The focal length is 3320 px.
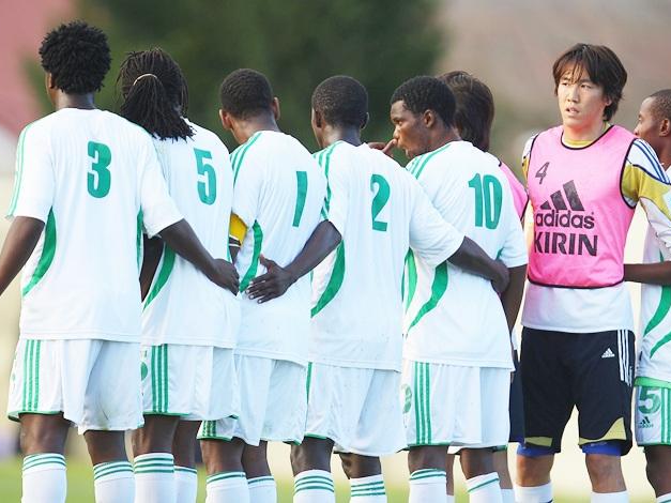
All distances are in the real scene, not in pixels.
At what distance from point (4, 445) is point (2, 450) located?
16.1 inches

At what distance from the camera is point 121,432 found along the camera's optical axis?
593 inches

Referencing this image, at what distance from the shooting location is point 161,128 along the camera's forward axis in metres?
16.0

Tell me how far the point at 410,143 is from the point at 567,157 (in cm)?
90

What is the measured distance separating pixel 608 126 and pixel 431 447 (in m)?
2.15

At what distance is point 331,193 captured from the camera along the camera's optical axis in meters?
16.8

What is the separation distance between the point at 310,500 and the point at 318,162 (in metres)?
1.84

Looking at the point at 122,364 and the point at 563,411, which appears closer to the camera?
the point at 122,364

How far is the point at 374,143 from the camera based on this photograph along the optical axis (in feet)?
60.6

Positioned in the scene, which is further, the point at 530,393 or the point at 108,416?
the point at 530,393

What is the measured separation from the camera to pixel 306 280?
1663cm

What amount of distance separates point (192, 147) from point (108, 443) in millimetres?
1804

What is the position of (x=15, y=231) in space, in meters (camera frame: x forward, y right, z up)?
(14.34, -1.38, 0.09)

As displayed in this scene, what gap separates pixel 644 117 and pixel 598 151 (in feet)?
3.00

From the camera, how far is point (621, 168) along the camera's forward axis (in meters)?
17.6

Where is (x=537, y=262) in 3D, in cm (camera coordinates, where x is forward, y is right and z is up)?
(1806, 110, -6)

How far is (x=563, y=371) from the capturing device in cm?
1776

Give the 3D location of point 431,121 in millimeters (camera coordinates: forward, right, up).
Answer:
(17640, 512, 692)

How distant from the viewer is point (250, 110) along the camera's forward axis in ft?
54.9

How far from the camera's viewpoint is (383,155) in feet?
57.2

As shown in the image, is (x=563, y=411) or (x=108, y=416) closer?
(x=108, y=416)
